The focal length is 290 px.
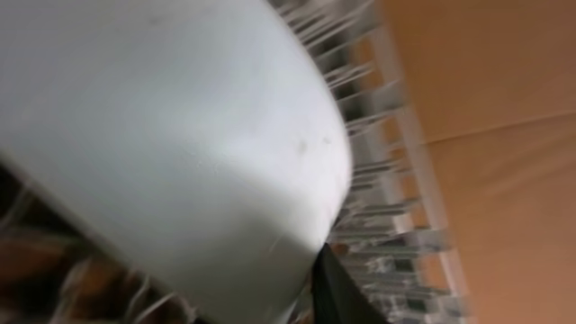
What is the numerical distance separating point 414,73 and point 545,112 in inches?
6.87

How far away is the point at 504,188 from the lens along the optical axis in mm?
435

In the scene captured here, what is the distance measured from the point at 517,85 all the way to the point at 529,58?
3.5 centimetres

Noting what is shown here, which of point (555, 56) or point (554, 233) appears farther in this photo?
point (554, 233)

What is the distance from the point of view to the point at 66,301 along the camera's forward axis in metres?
0.149

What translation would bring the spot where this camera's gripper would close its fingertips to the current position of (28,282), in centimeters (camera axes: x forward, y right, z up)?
(4.5, -12.4, -2.4)

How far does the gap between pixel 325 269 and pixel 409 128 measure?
0.317 metres

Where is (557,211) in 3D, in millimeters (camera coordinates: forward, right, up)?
(406, 382, -71)

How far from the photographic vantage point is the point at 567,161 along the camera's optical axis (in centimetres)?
38.1

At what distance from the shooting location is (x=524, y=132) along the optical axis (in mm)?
397

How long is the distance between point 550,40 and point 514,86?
0.060 metres

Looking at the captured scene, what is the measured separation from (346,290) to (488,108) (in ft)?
1.499

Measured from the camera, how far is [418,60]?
1.470ft

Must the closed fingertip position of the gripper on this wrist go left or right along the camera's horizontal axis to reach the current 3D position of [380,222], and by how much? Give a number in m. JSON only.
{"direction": "right", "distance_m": 0.110}

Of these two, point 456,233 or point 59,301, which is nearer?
point 59,301

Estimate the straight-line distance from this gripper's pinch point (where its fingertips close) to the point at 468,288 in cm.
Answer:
57.3

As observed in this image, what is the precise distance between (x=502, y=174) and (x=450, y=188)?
0.252 feet

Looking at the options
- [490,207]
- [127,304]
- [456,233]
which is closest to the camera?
[127,304]

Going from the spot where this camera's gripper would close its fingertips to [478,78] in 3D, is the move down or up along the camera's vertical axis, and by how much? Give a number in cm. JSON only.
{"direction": "up", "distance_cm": 15.0}

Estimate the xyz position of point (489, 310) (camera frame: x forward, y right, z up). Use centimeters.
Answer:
(51.3, 36.1, -26.5)

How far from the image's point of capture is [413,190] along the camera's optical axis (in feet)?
1.222

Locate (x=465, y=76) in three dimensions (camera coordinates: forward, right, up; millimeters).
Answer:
(416, 259, 121)

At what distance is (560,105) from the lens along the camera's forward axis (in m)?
0.366

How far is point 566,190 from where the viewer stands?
0.392 meters

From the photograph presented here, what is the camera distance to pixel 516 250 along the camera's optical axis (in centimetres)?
45.4

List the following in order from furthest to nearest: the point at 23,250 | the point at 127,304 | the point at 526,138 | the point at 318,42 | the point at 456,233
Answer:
the point at 456,233, the point at 526,138, the point at 318,42, the point at 127,304, the point at 23,250

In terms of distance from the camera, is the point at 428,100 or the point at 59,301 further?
the point at 428,100
